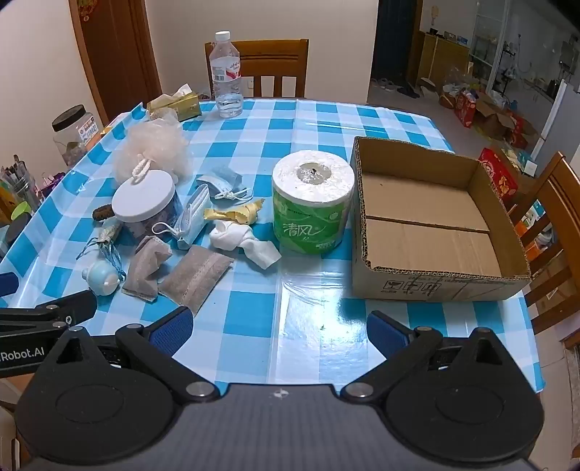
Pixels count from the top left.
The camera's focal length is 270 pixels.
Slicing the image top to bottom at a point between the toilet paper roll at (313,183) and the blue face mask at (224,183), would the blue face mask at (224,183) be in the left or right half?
left
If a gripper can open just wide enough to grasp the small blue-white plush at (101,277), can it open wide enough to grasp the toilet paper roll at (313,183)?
no
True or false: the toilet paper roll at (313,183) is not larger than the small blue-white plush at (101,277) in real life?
false
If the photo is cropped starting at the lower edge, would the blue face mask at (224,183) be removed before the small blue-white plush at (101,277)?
no
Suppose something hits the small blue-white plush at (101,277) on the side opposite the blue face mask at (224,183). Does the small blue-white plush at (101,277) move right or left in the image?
right
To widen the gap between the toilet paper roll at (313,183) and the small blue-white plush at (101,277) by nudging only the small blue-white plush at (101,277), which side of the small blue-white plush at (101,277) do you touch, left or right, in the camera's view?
right
